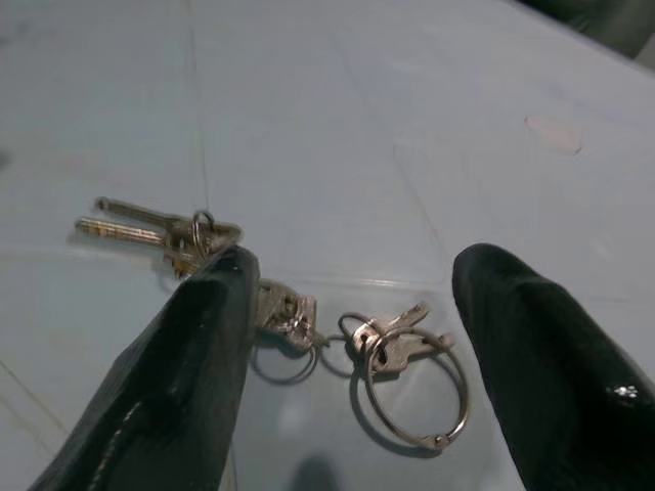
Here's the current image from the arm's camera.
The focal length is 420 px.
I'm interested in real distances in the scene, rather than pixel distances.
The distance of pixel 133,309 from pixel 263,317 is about 4.1 cm.
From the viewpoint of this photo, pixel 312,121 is 22.7 cm away.
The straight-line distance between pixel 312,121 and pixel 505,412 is 18.2 cm.
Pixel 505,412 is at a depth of 8.1 cm.
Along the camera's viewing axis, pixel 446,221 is 20.3 cm out.
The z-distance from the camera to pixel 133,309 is 13.3 cm.
